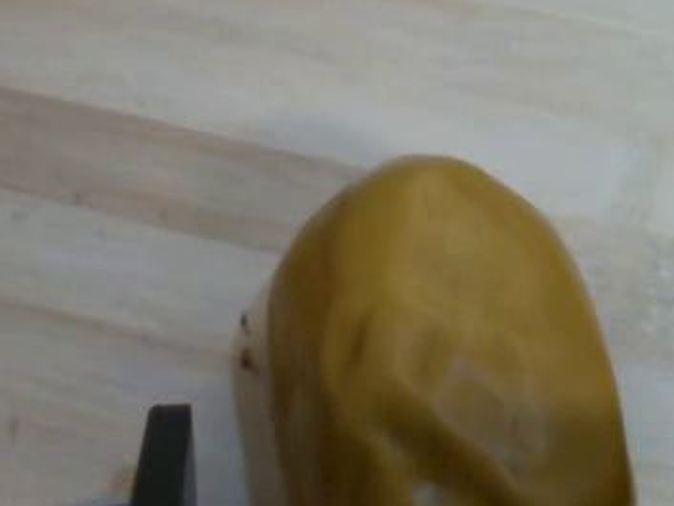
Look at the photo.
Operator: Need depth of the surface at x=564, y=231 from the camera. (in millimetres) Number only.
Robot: 251
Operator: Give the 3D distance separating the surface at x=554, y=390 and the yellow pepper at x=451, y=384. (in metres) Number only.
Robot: 0.016
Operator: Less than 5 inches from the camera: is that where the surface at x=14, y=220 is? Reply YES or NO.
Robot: NO.
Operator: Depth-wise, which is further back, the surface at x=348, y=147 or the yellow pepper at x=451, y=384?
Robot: surface at x=348, y=147
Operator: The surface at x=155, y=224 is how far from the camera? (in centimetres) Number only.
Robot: 24.8
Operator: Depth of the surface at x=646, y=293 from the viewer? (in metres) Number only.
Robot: 0.247
